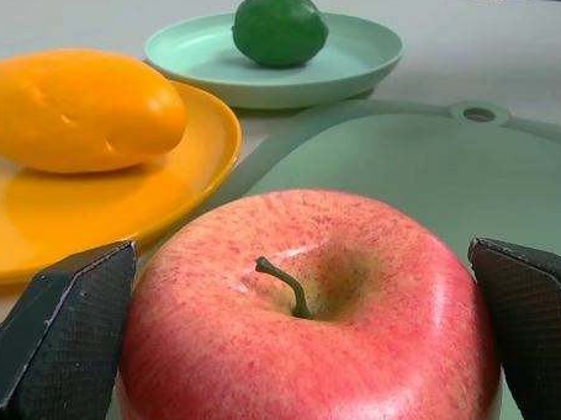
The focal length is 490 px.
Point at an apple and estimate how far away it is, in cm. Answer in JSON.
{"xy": [311, 366], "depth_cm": 7.2}
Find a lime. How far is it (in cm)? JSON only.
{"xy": [280, 31], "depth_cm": 33.9}
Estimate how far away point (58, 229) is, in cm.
20.9
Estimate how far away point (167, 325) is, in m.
0.082
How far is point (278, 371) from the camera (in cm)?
7.1
